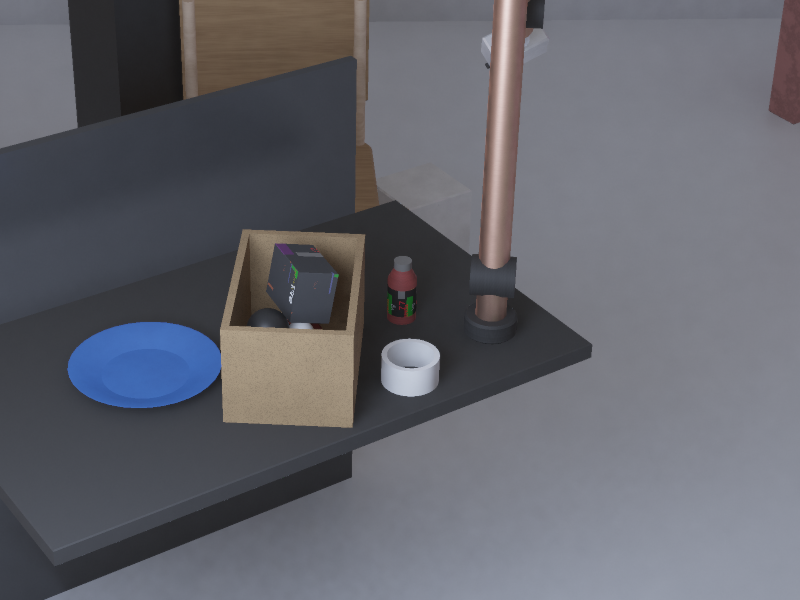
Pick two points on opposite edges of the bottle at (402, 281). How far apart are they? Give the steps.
Actual size: about 11.8 cm
Edges: (402, 256), (402, 324)
Size in the image = 324 - 256 = 68 px
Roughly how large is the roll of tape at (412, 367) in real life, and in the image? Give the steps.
Actual size: about 9.0 cm
Edges: (381, 367), (438, 367)
Size in the image = 438 - 381 = 57 px
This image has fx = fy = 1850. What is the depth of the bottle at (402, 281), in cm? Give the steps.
Distance from the camera = focal length * actual size / size in the image = 1850 * 11.8 / 68 = 321.0 cm
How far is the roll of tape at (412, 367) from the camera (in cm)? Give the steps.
Distance from the camera = focal length * actual size / size in the image = 1850 * 9.0 / 57 = 292.1 cm
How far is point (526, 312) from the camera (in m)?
3.140
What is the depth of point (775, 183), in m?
5.144
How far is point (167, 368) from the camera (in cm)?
296.7
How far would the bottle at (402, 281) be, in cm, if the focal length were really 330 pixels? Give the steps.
Distance from the camera = focal length * actual size / size in the image = 330 * 11.8 / 68 = 57.3 cm
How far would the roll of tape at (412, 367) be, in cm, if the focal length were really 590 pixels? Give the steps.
Distance from the camera = focal length * actual size / size in the image = 590 * 9.0 / 57 = 93.2 cm
